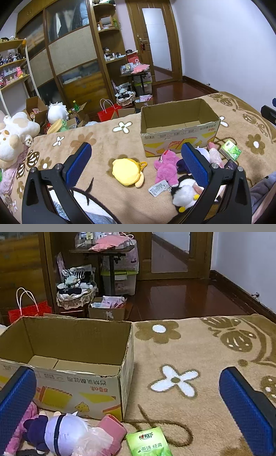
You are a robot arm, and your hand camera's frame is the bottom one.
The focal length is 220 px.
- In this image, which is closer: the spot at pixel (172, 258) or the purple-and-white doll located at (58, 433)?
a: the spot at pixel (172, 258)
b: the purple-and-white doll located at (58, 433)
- b
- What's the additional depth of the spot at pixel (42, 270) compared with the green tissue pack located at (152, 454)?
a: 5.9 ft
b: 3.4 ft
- b
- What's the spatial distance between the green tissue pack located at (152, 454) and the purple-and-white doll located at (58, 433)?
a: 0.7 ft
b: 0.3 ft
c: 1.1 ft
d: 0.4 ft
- d
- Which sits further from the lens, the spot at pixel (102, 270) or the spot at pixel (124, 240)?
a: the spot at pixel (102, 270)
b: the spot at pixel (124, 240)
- a
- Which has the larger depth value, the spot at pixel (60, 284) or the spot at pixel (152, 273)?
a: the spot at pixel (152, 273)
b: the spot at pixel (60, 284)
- a
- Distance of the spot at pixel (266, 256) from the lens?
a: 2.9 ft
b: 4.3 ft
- b
